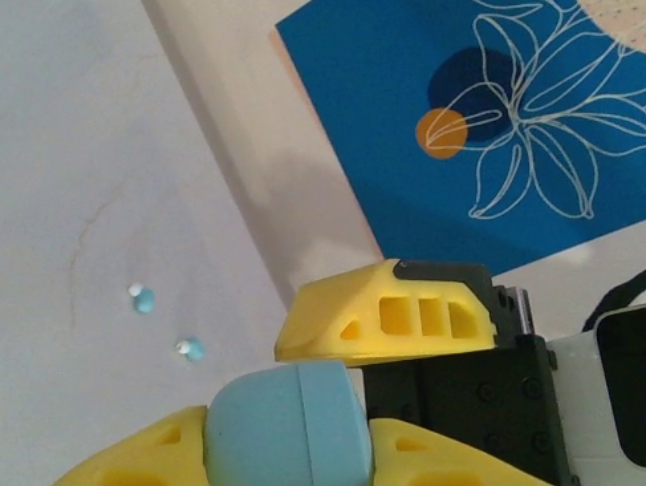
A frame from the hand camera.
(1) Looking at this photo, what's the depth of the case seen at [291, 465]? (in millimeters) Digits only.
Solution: 75
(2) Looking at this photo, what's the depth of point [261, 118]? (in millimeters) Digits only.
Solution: 726
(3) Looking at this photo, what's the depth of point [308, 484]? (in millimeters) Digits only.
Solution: 74
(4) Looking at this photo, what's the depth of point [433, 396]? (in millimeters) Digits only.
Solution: 187
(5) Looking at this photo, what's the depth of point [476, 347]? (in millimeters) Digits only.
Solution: 151
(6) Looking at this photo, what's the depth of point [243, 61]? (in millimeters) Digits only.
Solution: 720
